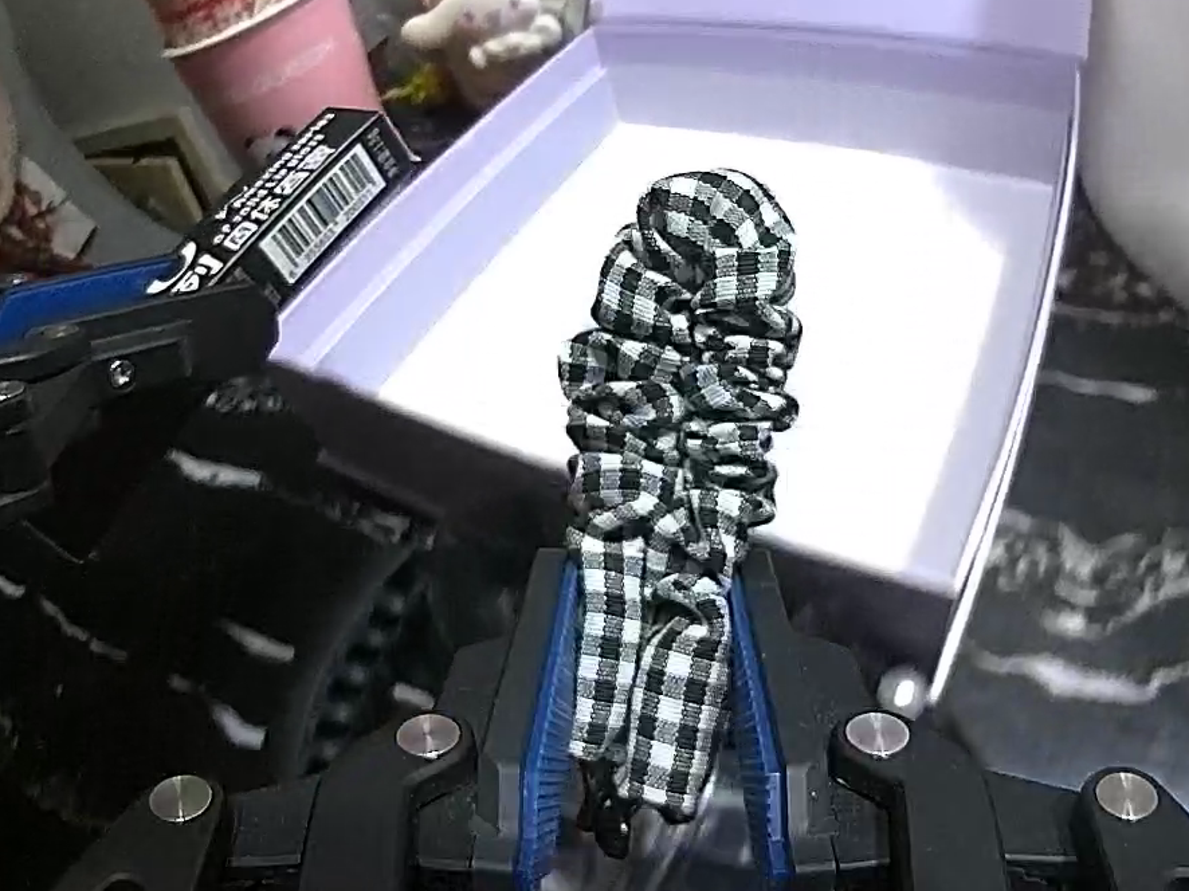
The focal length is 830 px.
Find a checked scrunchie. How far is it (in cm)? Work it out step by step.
Pixel: (687, 381)
Opposite edges: (574, 507), (772, 518)
Size in the image = √((772 - 574)² + (518 - 507)²) = 198 px
Real size ≈ 2.8 cm
Distance from the camera = focal length · real size / size in the image = 830 · 2.8 / 198 = 11.7 cm
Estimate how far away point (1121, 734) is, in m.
0.17
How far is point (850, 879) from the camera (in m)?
0.06
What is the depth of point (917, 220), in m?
0.31
